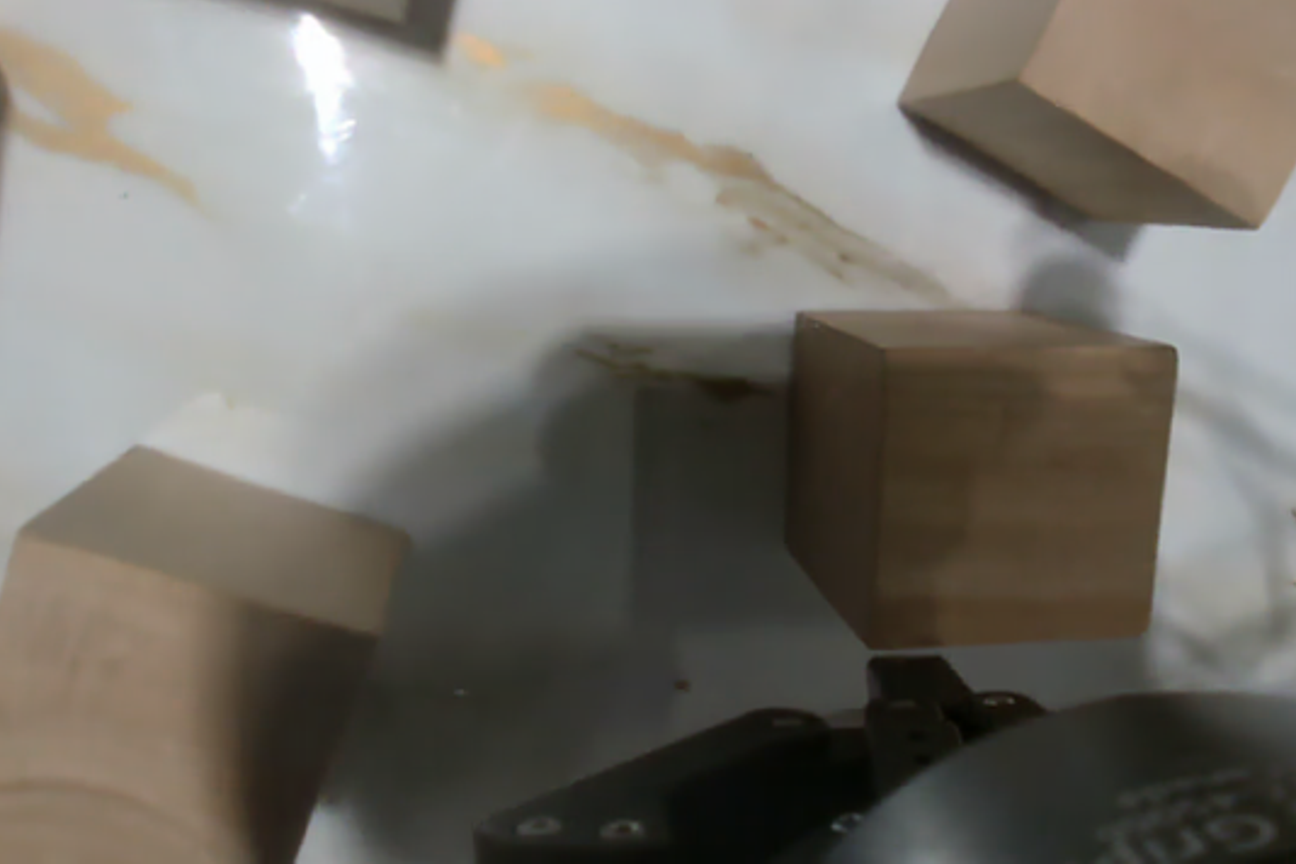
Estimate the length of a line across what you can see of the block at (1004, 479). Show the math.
True size ~ 8.0 cm
Endpoints: (789, 479), (1163, 479)
Size in the image = 1163 - 789 = 374 px
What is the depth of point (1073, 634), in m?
0.220
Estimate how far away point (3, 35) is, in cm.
20.8
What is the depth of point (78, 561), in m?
0.173
